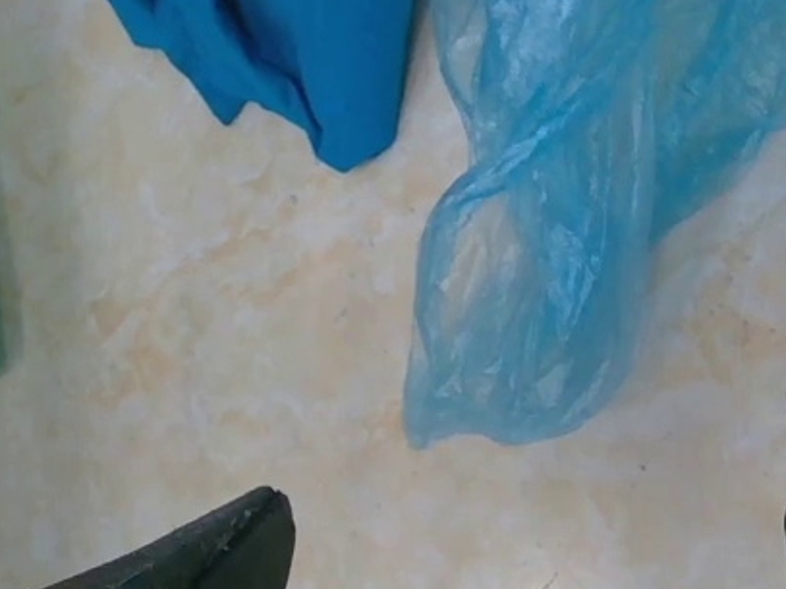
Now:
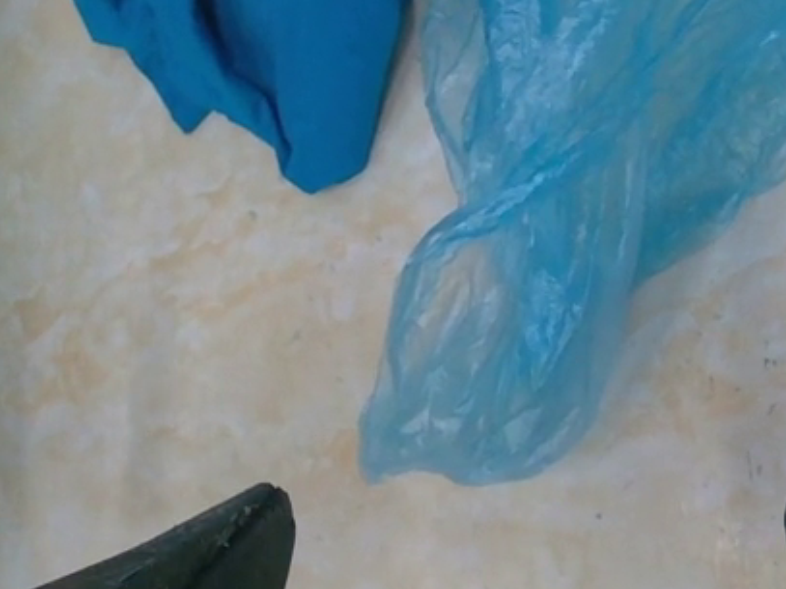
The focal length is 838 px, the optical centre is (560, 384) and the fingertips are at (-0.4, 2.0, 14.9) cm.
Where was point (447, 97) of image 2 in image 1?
[458, 61]
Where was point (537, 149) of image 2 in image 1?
[536, 102]
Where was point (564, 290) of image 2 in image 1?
[581, 243]
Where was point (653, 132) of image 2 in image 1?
[654, 73]
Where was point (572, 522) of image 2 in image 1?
[617, 475]
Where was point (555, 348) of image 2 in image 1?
[577, 301]
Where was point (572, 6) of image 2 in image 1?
out of view
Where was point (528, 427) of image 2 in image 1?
[559, 382]
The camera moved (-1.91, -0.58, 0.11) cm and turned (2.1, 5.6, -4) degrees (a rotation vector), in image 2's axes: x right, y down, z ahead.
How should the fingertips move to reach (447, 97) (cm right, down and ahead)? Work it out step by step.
Match in image 1: (458, 61)
Lens distortion: small
With the camera's turn undone = (458, 61) rotated by (-2.1, -5.6, 4) degrees = (398, 82)
Parallax in x = 398 - 447 = -49 px
Pixels from centre = 398 - 560 = -162 px
Depth = (focal length × move right - pixels from centre × move ahead) / parallax = (838 × (-1.91) - (-162) × 0.11) / (-49) = (-1600.58 - (-17.82)) / (-49) = -1582.76 / (-49) = 32.3 cm
Right of the camera = (x - centre x) × depth / focal length = (447 - 560) × 32.3 / 838 = -4.4 cm
Down from the camera = (y - centre y) × depth / focal length = (97 - 384) × 32.3 / 838 = -11.1 cm
Offset = (right, down, depth) - fingertips = (-4.4, -11.1, 32.3) - (-0.4, 2.0, 14.9) = (-4.0, -13.1, 17.4) cm
Between the fingers? no
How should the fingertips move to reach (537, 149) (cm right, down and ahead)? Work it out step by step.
Match in image 1: (536, 102)
Lens distortion: small
With the camera's turn undone = (536, 102) rotated by (-2.1, -5.6, 4) degrees = (473, 130)
Parallax in x = 473 - 537 = -64 px
Pixels from centre = 473 - 560 = -87 px
Depth = (focal length × move right - pixels from centre × move ahead) / parallax = (838 × (-1.91) - (-87) × 0.11) / (-64) = (-1600.58 - (-9.57)) / (-64) = -1591.01 / (-64) = 24.9 cm
Right of the camera = (x - centre x) × depth / focal length = (537 - 560) × 24.9 / 838 = -0.7 cm
Down from the camera = (y - centre y) × depth / focal length = (149 - 384) × 24.9 / 838 = -7.0 cm
Offset = (right, down, depth) - fingertips = (-0.7, -7.0, 24.9) - (-0.4, 2.0, 14.9) = (-0.3, -9.0, 10.0) cm
Between the fingers? no
